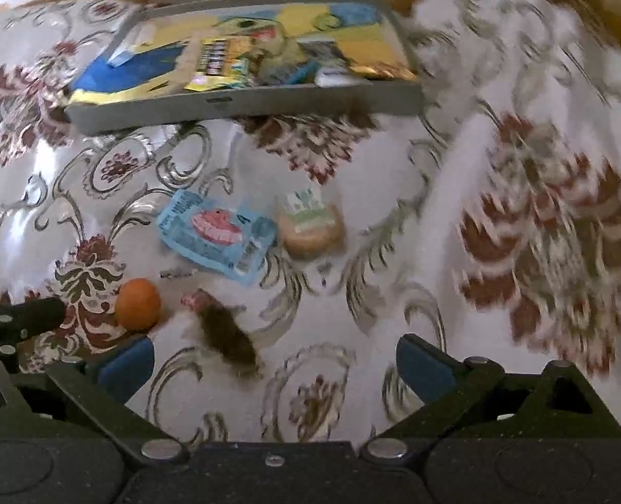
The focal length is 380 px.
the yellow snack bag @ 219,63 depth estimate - 0.329 m.
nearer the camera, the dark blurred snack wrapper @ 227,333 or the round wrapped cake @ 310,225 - The dark blurred snack wrapper.
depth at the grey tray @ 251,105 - 0.324 m.
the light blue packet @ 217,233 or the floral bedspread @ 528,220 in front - The floral bedspread.
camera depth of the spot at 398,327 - 0.197 m.
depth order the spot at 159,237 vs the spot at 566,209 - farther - The spot at 159,237.
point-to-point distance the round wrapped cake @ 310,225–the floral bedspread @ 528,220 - 0.158 m.
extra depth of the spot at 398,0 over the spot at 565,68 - 0.206 m.
